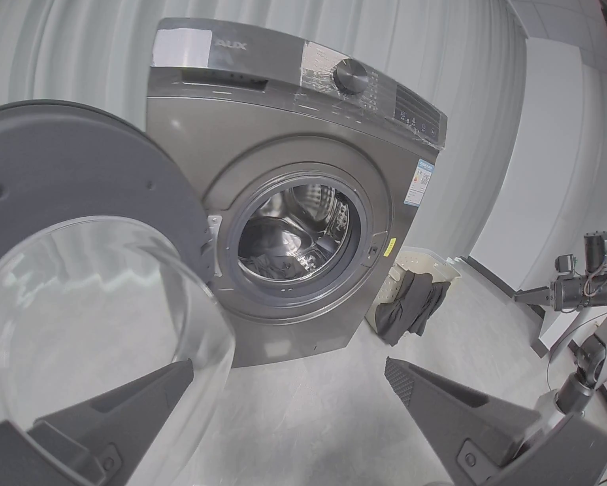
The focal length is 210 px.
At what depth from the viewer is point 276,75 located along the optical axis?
25.3 centimetres

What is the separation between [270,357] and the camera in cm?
61.7

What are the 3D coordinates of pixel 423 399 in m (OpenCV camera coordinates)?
(0.050, 0.061, 0.062)

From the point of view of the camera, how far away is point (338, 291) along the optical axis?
57.1 cm

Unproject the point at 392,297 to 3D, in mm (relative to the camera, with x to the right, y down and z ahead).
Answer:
(368, 218, 795)

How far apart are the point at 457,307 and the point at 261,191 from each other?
160.1cm

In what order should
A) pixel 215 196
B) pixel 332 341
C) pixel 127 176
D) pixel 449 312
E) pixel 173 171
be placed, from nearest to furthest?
pixel 127 176, pixel 173 171, pixel 215 196, pixel 332 341, pixel 449 312

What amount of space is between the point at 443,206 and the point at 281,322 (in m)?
1.607

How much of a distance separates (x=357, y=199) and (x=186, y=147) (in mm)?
337

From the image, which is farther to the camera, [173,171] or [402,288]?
[402,288]

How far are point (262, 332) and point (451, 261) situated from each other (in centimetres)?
229.6

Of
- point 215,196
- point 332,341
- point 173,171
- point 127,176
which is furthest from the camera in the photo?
point 332,341

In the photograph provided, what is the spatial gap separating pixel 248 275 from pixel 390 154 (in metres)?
0.431

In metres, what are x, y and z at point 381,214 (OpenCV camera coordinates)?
(0.189, -0.071, 0.485)

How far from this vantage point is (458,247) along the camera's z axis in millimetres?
1941

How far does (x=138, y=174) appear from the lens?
0.147m

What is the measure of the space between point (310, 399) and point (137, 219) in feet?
2.308

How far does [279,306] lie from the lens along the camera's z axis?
51.2 centimetres

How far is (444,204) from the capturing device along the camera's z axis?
4.880 ft

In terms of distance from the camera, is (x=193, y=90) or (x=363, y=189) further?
(x=363, y=189)

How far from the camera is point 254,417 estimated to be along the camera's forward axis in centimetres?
47.3

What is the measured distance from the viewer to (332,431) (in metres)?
0.483

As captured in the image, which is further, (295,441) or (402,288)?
(402,288)
